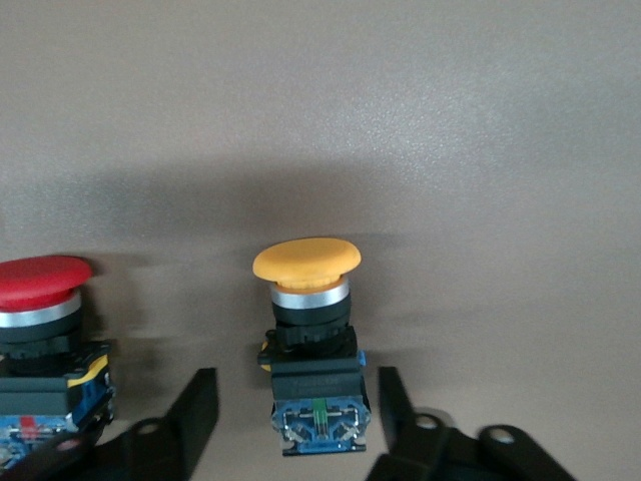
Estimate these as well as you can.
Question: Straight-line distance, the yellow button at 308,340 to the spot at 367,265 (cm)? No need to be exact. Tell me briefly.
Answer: Just about 4cm.

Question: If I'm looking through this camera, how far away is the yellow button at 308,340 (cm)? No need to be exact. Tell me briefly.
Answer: Its depth is about 14cm.

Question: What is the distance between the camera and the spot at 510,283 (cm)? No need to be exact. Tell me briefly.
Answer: About 16cm.

